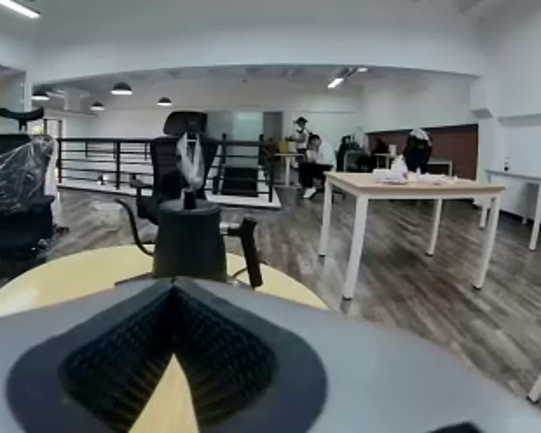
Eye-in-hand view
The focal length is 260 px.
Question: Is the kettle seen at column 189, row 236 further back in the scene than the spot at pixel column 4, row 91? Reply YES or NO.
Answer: NO

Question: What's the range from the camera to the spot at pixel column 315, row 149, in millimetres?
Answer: It's roughly 5259 millimetres from the lens.

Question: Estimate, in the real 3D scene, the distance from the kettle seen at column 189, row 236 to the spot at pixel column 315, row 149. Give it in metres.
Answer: About 5.092 metres apart.

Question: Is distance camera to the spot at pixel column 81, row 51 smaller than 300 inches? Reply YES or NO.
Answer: YES

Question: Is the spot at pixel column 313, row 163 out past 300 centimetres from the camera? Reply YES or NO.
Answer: YES

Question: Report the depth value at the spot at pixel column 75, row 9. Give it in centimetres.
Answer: 316.5 centimetres or so.

